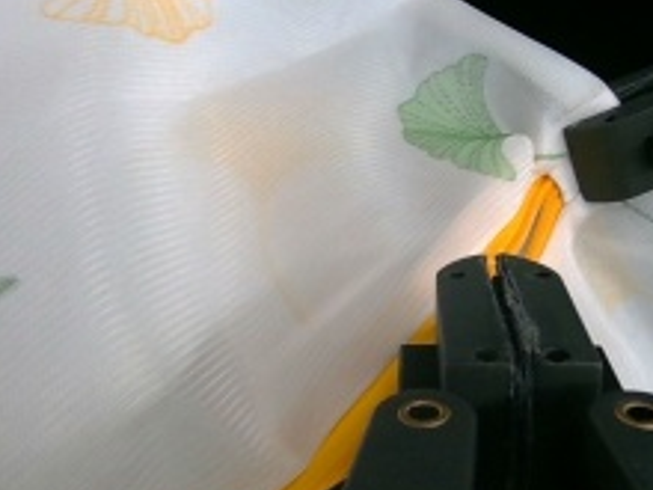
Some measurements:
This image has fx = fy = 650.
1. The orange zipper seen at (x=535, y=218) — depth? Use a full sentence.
The image puts the orange zipper seen at (x=535, y=218) at a depth of 17.1 cm.
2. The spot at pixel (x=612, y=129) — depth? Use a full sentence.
The image puts the spot at pixel (x=612, y=129) at a depth of 16.4 cm.
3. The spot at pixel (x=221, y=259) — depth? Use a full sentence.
The image puts the spot at pixel (x=221, y=259) at a depth of 13.6 cm.
